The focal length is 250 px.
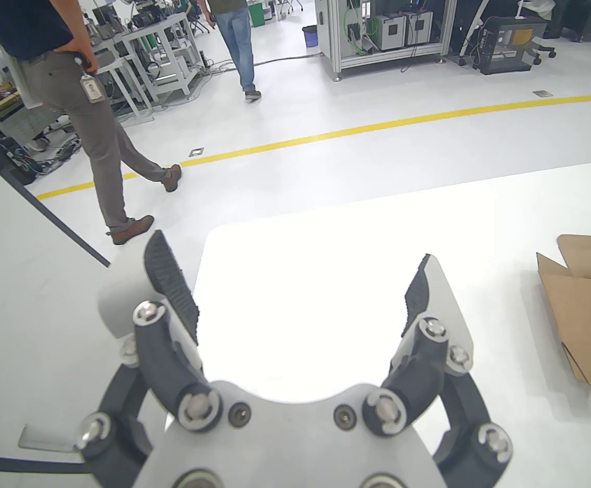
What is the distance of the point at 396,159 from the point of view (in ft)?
5.24

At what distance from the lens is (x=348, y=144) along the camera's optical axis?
1.79 metres

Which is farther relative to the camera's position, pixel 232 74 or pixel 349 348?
pixel 232 74

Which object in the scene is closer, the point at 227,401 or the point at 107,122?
the point at 227,401

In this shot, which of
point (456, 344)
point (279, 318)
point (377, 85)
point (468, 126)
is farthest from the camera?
point (377, 85)

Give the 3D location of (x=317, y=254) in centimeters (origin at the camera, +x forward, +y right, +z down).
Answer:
(39.5, 3.5, 1.7)

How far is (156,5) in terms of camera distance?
99.96 inches

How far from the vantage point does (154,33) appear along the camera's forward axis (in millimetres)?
2787

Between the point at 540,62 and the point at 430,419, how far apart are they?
3586mm

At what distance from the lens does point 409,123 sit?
184.4cm

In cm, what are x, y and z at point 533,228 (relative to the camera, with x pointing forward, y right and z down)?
(36.1, 36.2, -2.4)

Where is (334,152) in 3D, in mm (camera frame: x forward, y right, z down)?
(1771, 278, -658)

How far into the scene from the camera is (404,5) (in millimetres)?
2463

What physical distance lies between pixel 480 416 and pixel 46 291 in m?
0.53

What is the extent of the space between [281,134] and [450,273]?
6.565 feet

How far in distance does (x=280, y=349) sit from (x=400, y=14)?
3266mm

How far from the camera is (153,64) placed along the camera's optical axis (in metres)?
2.95

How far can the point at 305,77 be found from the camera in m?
2.78

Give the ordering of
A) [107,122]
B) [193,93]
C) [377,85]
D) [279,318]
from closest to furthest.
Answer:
[279,318]
[107,122]
[377,85]
[193,93]

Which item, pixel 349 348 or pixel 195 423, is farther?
pixel 349 348

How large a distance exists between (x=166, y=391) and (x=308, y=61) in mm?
3867

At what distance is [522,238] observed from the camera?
0.35m

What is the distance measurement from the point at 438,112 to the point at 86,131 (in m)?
2.29
